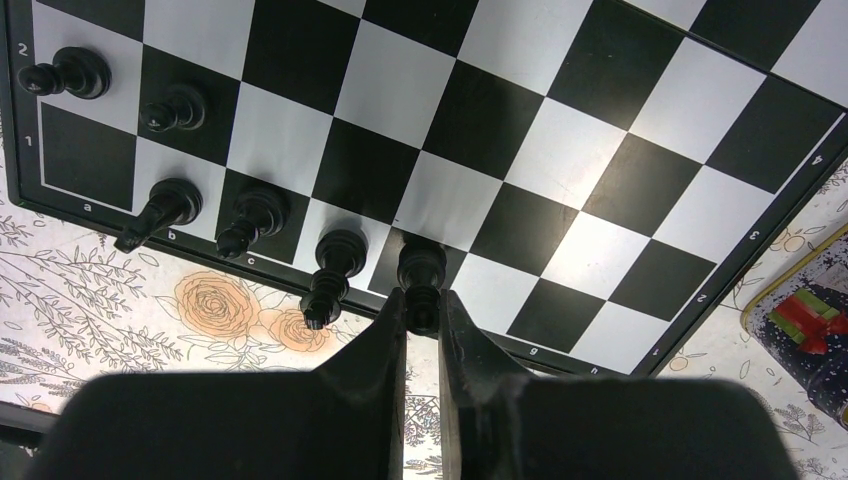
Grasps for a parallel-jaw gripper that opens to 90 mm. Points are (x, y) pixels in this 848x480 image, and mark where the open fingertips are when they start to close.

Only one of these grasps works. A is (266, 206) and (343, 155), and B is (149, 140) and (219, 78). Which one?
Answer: B

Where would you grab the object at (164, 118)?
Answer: [[152, 134], [213, 83]]

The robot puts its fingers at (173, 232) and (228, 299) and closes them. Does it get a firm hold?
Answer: No

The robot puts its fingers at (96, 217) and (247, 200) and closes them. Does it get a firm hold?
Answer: No

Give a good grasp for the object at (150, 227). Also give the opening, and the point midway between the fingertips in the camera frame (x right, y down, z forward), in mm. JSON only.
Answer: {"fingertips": [[135, 171], [205, 242]], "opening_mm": 33, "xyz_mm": [-92, -13, 154]}

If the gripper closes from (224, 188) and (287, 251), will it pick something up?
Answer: Yes

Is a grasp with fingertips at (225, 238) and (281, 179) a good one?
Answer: Yes

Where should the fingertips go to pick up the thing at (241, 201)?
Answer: [[221, 193], [297, 238]]

